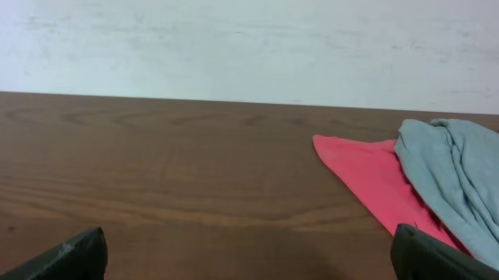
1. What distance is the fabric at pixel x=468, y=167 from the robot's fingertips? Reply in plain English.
approx 41.8 centimeters
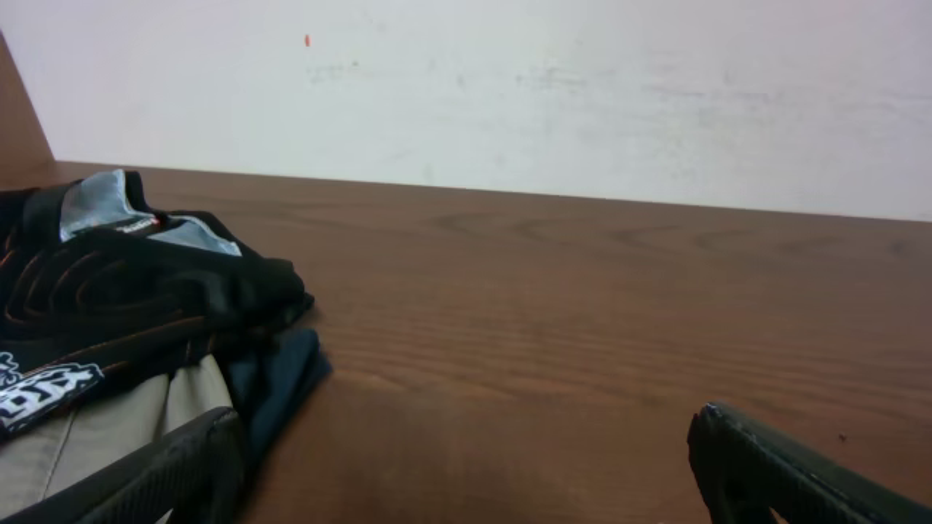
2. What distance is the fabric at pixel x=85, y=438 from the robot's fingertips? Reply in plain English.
approx 17.6 centimeters
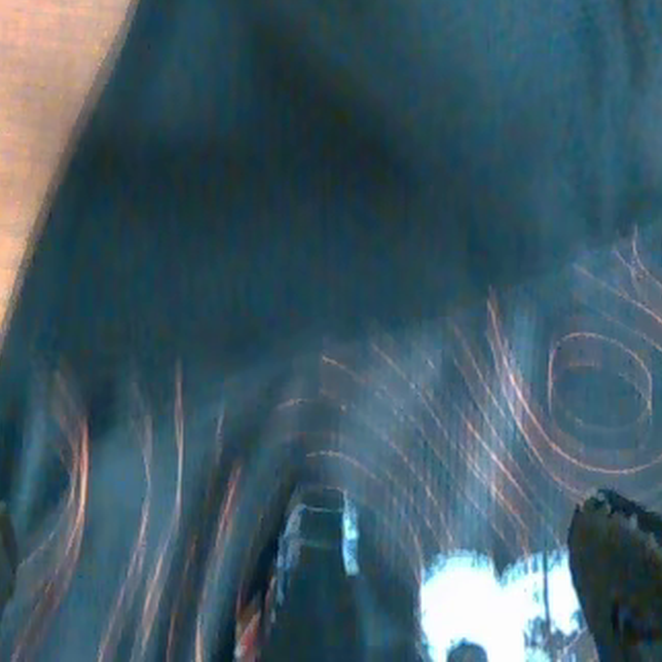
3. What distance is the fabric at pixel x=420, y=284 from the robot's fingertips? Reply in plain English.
approx 11.2 centimeters
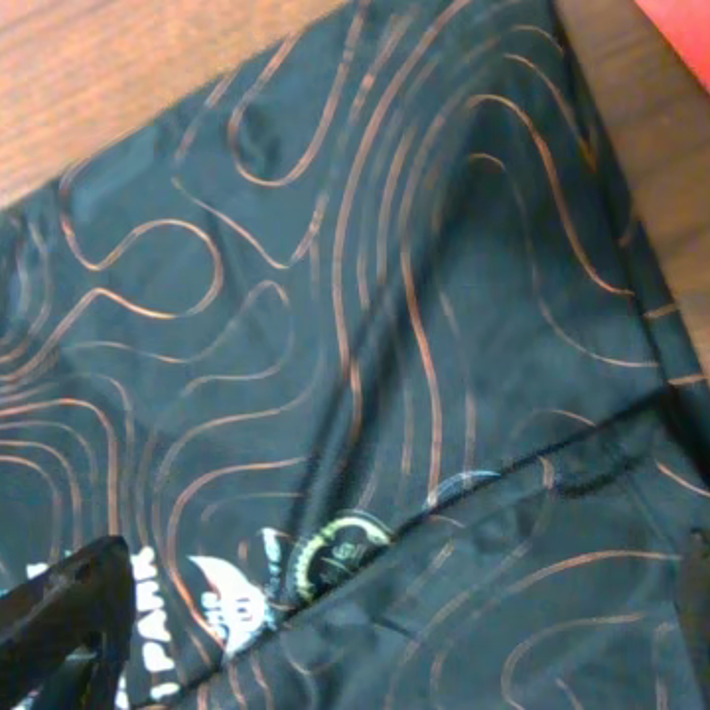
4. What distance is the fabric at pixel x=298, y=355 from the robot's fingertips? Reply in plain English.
approx 15.7 centimeters
